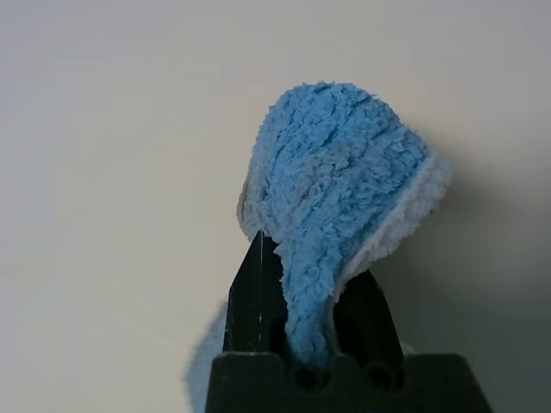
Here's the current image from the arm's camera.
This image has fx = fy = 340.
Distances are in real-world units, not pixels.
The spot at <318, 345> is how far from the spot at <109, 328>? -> 213 mm.
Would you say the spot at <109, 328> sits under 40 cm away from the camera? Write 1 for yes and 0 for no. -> 1
